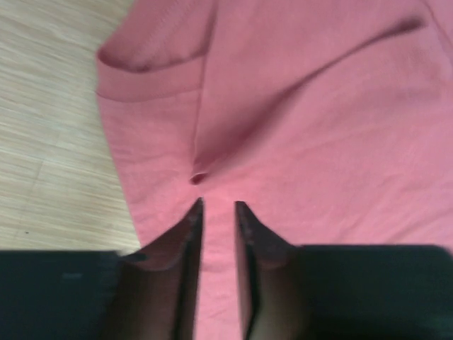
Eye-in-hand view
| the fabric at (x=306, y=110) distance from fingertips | 4.1 in |
